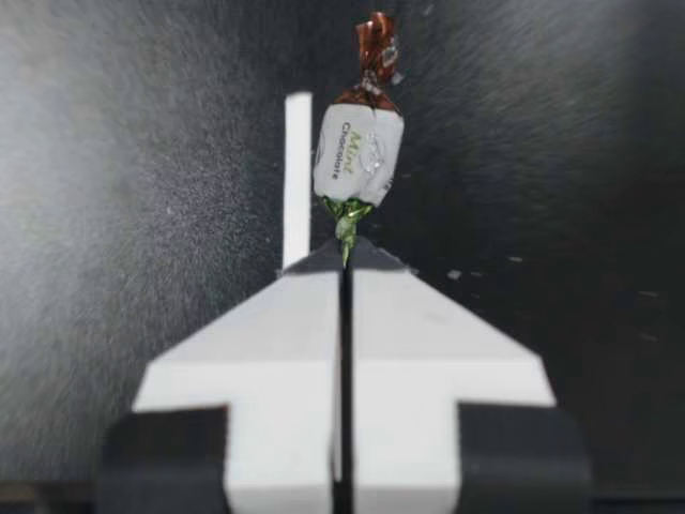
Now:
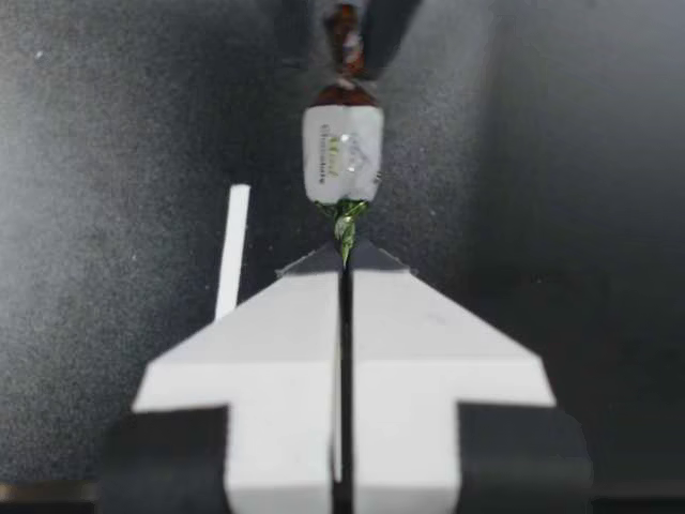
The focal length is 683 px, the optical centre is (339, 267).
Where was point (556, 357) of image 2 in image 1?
out of view
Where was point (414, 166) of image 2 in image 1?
[539, 39]
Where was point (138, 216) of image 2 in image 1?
[167, 154]
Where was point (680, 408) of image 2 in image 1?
out of view
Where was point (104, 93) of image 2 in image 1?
out of view
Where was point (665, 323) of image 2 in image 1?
out of view
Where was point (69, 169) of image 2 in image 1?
[69, 101]
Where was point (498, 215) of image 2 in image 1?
[666, 96]
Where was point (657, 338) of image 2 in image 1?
out of view
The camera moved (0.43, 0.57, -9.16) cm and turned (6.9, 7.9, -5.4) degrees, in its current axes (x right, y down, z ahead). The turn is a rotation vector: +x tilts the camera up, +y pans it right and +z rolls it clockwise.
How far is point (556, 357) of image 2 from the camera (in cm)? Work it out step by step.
Match in image 1: out of view, so can't triangulate
Depth ≈ 36.4 cm
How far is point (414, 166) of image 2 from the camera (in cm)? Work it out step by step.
Match in image 1: (539, 39)
Lens distortion: small
With the camera's turn undone = (539, 39) rotated by (-6.9, -7.9, 5.4) degrees = (451, 147)
Shift in x = 451 − 414 = 37 px
Pixels from centre = 451 − 339 = 112 px
Depth = (focal length × move right − pixels from centre × move ahead) ÷ shift = (683 × 0.43 − 112 × (-9.16)) ÷ 37 = (293.69 − (-1025.92)) ÷ 37 = 1319.61 ÷ 37 = 35.7 cm
